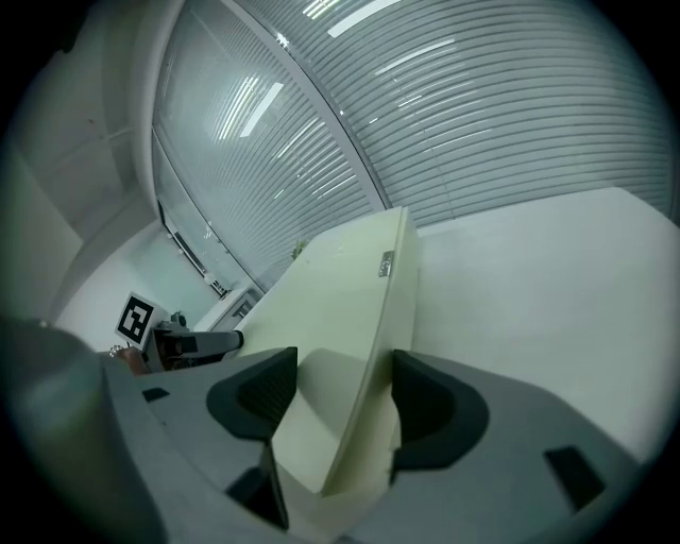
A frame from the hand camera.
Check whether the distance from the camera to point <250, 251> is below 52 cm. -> no
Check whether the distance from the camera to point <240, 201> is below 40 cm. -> no
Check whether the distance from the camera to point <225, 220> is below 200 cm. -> yes
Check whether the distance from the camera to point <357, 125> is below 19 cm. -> no
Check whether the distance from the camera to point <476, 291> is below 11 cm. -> no
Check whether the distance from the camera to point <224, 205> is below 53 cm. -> no
